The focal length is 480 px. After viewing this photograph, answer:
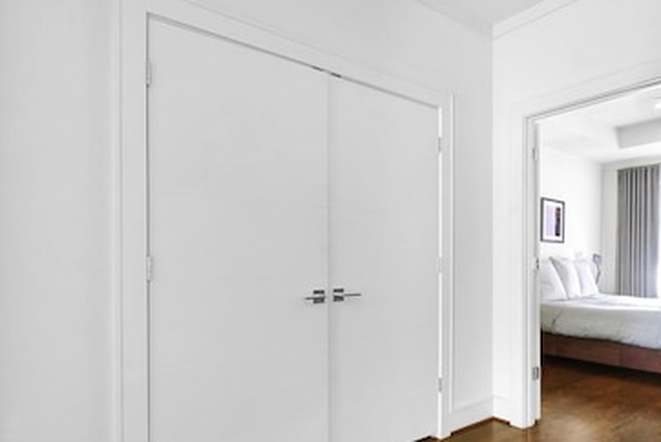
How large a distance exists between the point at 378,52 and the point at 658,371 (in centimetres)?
365

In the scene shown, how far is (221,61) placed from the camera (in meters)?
2.16

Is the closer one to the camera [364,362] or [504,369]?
[364,362]

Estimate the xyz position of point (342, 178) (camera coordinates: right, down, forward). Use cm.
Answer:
(7, -21, 249)

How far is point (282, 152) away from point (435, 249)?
1.13 meters

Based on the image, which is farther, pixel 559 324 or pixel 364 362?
pixel 559 324

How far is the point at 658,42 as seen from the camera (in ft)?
7.87

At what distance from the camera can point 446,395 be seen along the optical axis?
2.78 metres

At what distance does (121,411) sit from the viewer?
178 cm

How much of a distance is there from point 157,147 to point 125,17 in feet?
1.53

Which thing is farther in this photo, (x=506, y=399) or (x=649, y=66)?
(x=506, y=399)

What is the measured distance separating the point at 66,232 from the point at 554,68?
271cm

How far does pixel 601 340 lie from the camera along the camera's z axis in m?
4.27

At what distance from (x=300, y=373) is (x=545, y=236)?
479 centimetres

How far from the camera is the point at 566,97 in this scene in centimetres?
279

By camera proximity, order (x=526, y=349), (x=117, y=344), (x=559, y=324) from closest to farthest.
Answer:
(x=117, y=344) → (x=526, y=349) → (x=559, y=324)

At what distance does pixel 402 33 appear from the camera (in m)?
2.82

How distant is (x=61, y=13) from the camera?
6.04 feet

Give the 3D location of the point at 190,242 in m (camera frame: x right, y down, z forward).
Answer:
(-0.55, 0.10, 2.01)

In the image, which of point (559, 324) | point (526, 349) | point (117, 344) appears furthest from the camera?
point (559, 324)

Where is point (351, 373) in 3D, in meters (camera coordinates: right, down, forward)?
(0.12, 0.81, 2.45)

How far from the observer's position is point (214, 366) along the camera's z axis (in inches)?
79.4

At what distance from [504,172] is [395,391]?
1600mm
